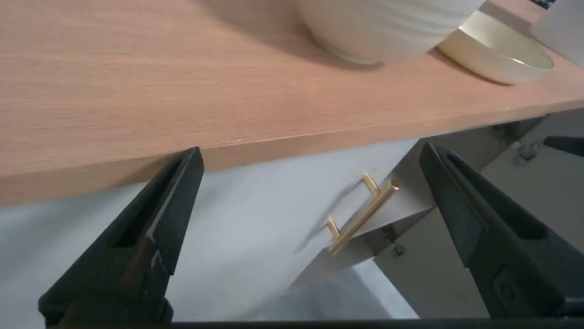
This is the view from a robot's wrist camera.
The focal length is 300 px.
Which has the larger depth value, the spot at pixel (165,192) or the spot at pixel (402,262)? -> spot at pixel (402,262)
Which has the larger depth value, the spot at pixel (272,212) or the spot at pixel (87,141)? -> spot at pixel (272,212)
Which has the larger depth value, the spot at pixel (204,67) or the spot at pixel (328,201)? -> spot at pixel (328,201)
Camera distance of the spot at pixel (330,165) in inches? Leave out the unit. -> 9.9
